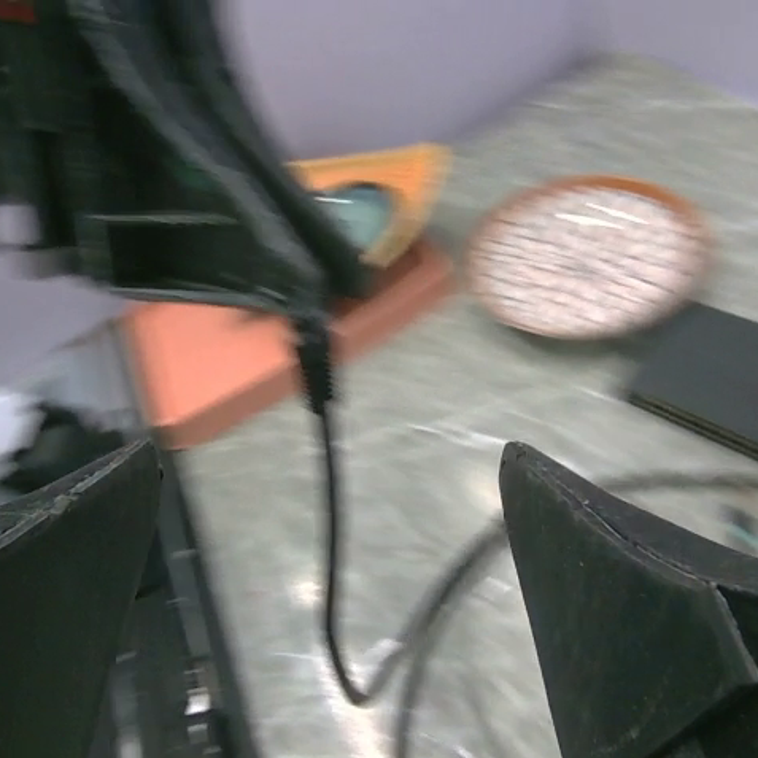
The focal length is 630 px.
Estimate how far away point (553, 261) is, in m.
0.612
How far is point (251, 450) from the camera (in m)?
0.616
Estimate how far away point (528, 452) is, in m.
0.131
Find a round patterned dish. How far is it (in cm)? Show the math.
Location: (598, 255)
Edge pixels: (467, 258), (707, 258)
Size in pixels = 707 − 467 = 240 px
True size ≈ 21.0 cm
Depth = focal length × true size / size in pixels = 630 × 21.0 / 240 = 55.1 cm
